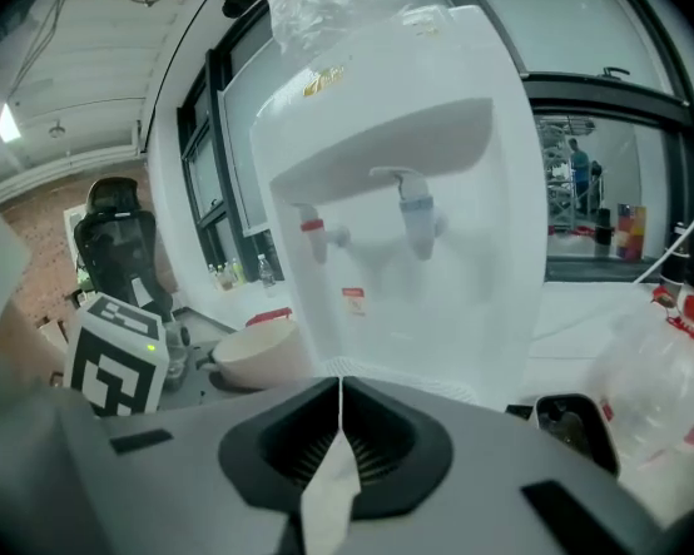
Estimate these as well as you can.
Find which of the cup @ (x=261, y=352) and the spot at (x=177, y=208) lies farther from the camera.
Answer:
The spot at (x=177, y=208).
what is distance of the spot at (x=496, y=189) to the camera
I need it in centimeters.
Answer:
Roughly 11.8 centimeters.
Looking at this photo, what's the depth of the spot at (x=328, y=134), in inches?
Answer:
Roughly 5.9 inches.
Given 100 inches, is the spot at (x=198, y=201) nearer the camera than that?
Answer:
Yes.
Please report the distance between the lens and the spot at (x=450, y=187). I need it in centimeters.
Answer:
Roughly 14.1 centimeters.
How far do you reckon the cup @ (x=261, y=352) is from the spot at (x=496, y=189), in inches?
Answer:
Roughly 8.8 inches.
